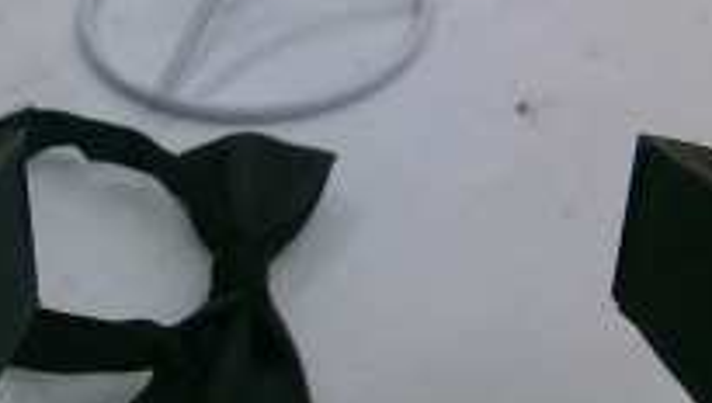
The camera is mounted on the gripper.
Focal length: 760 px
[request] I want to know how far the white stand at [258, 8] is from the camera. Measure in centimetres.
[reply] It's roughly 29.1 cm from the lens.
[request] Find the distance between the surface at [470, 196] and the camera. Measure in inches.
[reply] Somewhere near 9.1 in.
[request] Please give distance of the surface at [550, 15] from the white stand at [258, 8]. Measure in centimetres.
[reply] Straight line: 11.1 cm.
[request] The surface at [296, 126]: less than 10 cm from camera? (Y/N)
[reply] N
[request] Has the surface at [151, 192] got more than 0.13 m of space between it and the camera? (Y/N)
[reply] Y
